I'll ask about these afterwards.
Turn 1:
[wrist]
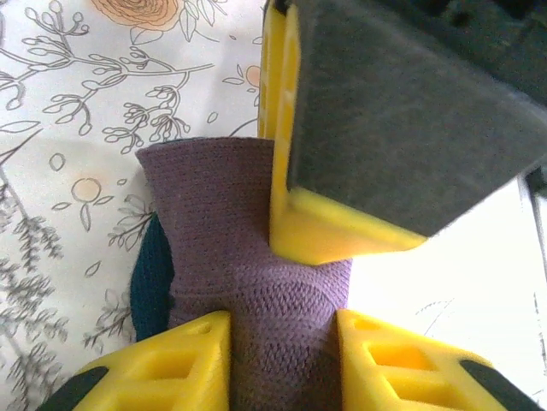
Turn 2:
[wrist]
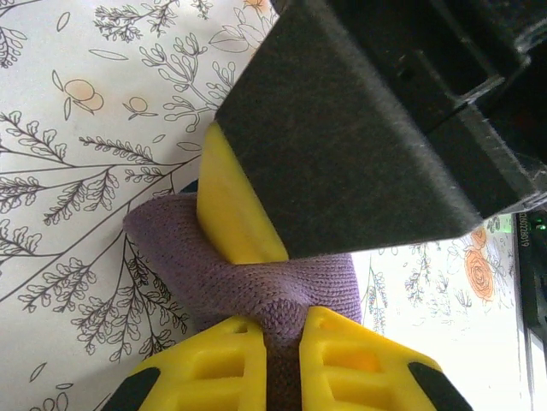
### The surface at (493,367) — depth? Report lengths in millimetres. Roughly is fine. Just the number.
218

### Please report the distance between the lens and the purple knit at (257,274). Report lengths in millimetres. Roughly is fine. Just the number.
90

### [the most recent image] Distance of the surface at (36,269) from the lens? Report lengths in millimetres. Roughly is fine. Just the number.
96

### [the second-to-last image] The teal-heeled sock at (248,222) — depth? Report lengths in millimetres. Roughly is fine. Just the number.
89

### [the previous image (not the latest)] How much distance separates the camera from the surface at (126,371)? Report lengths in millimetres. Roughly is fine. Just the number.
64

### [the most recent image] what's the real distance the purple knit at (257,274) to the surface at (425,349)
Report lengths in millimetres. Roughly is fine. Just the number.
143

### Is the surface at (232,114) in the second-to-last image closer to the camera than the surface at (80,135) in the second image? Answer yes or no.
no

